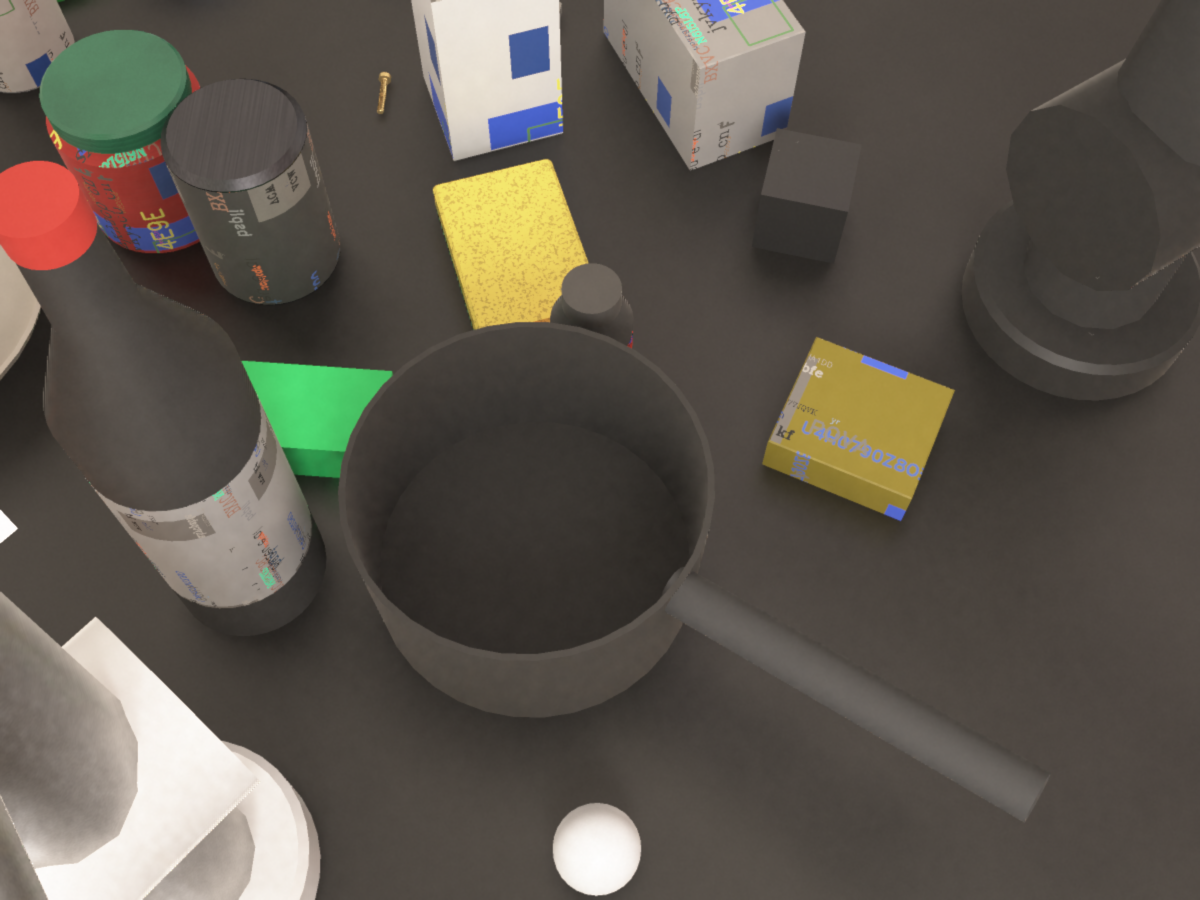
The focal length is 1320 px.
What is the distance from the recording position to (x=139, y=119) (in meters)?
0.683

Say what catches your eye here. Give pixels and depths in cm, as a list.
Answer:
- can (253, 189): 66.0 cm
- bolt (383, 89): 81.9 cm

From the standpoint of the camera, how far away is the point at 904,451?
680 mm

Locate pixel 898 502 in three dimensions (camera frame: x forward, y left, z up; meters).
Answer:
(0.677, -0.153, -0.027)

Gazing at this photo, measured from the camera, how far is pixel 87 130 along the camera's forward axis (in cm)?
68.0

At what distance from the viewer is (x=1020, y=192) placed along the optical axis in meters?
0.657

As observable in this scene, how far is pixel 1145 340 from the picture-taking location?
70.3 centimetres

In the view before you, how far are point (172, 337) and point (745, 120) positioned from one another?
0.413 metres

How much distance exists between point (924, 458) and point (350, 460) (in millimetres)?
290

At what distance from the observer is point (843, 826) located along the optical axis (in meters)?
0.621

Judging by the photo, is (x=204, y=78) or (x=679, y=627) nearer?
(x=679, y=627)

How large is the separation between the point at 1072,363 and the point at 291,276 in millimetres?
424

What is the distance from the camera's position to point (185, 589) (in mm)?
611

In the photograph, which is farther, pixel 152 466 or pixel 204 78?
pixel 204 78

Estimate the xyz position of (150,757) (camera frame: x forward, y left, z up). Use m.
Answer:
(0.435, 0.148, -0.101)

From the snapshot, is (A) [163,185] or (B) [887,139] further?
(B) [887,139]

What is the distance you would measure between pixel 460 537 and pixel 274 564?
107 mm

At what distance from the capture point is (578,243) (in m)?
0.744
